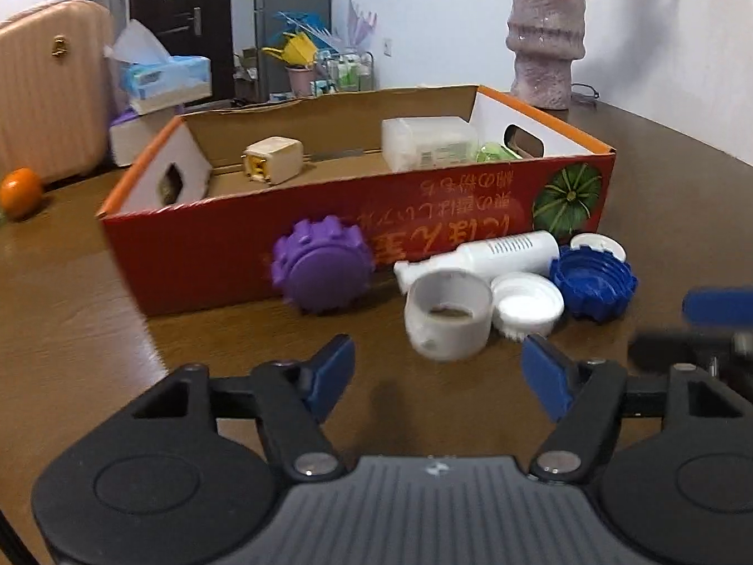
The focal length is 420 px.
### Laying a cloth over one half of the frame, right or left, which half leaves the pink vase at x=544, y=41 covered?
Right.

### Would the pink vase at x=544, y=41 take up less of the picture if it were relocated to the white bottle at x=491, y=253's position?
No.

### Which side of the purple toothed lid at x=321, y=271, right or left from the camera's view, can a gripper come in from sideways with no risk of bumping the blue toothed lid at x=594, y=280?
Left.

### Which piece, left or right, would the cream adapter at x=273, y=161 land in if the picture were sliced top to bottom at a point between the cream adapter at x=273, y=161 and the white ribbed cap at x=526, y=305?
Left.

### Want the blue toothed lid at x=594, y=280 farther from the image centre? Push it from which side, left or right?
Left.

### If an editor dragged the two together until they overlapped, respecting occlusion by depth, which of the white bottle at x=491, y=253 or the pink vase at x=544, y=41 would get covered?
The pink vase.

